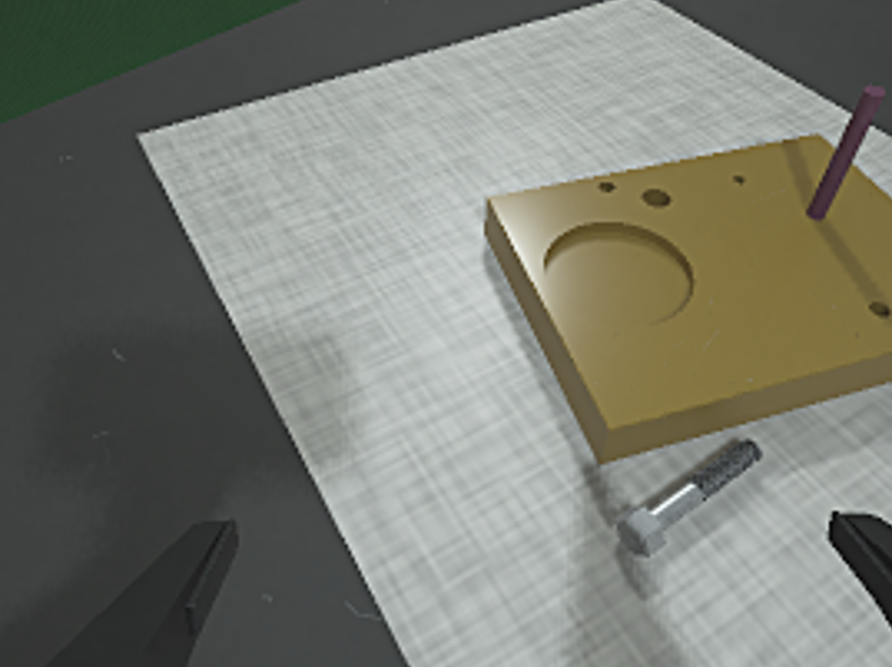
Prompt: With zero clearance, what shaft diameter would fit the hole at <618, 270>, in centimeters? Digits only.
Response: 5.5

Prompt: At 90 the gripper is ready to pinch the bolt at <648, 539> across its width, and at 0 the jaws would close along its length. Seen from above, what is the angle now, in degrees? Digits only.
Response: 34

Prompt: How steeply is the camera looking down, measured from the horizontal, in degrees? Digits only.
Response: 50

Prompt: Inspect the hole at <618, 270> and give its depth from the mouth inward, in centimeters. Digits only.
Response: 0.5

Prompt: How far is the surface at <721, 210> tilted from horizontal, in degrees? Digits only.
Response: 0

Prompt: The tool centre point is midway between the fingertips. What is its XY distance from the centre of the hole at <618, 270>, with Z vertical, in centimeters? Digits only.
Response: 14.9

